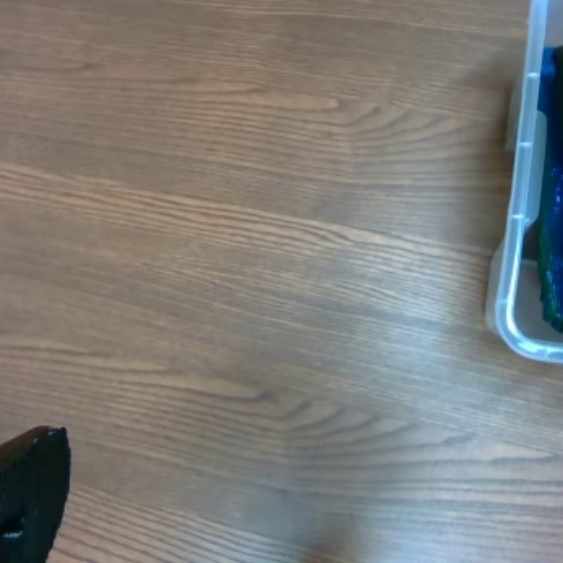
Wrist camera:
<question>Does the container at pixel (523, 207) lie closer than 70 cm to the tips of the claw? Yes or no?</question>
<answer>yes</answer>
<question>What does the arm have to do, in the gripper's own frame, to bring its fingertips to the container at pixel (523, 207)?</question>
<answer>13.3 cm to the right, 4.0 cm down, 25.6 cm forward</answer>
